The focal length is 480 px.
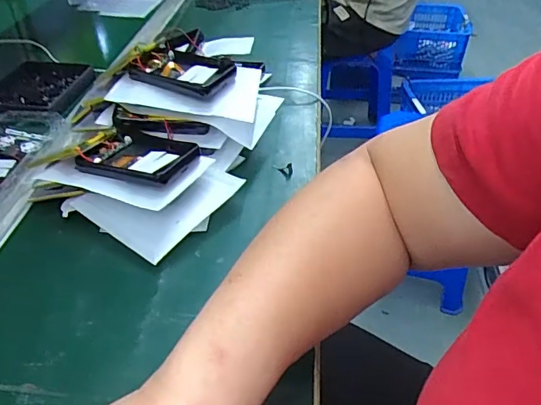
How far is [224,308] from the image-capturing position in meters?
0.26

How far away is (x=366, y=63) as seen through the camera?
1.75m

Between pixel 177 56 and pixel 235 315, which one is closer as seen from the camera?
pixel 235 315

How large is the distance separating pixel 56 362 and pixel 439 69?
205.8 cm

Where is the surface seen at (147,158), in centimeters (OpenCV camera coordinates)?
(-12.2, -4.3, 47.4)

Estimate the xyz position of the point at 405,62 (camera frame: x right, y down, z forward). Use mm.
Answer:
(579, -601, 2049)

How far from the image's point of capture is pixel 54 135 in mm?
599

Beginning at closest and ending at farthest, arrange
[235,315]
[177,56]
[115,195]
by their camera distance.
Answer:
[235,315]
[115,195]
[177,56]

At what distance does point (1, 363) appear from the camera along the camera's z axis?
0.36 m

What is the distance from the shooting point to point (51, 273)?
0.43 metres

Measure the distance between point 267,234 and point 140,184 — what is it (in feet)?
0.63

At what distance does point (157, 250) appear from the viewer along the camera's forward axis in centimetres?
43.0

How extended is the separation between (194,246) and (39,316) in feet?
0.46

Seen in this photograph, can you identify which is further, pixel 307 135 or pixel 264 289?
pixel 307 135

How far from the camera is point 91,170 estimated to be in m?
0.46

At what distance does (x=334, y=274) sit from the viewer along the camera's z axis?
276 millimetres

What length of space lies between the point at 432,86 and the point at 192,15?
99.2 cm

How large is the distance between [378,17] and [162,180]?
4.452 feet

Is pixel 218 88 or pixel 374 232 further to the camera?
pixel 218 88

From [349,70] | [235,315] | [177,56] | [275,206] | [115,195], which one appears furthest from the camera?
[349,70]

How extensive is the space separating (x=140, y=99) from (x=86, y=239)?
0.16m

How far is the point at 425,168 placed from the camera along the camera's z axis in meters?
0.28

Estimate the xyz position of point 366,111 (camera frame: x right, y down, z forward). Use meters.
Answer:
(0.446, -0.420, 2.213)
